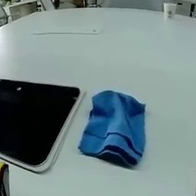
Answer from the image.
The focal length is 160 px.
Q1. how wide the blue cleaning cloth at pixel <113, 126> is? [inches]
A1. 3.1

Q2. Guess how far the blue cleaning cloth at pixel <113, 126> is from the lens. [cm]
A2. 19.4

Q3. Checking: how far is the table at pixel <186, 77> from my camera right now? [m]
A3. 0.304

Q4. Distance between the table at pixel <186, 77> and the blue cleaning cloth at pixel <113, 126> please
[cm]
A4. 21.6

